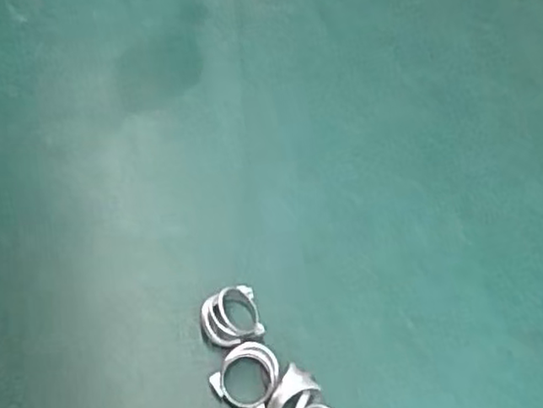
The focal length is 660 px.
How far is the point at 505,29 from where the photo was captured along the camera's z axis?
1.301ft

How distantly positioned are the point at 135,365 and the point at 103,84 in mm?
151

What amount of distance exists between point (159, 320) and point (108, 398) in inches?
1.40

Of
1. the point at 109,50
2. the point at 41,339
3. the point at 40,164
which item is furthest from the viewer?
the point at 109,50

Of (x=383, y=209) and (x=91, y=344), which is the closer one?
(x=91, y=344)

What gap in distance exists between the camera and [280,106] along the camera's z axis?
1.134ft

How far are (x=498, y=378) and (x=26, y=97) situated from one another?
0.842 ft

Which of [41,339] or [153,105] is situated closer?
[41,339]

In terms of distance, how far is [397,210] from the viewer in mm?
322

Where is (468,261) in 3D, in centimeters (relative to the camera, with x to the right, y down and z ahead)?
(9.1, 2.6, 31.3)

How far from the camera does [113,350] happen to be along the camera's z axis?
0.870ft

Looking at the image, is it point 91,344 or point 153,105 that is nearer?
point 91,344

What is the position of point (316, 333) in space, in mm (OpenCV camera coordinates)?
(18, 53, 280)

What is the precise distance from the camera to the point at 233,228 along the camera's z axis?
30.3 centimetres

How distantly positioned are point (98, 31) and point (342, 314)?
0.203 m

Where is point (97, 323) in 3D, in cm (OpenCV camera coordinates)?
(-7.2, 4.8, 27.0)

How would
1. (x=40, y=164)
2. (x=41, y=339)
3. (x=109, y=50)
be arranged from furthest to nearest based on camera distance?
(x=109, y=50) → (x=40, y=164) → (x=41, y=339)

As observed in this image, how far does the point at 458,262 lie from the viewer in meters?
0.311

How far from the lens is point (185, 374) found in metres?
0.266

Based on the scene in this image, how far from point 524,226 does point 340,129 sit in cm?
10.1

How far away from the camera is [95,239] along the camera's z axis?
0.956 feet

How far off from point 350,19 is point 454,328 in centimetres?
19.0

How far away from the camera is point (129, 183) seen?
309 mm
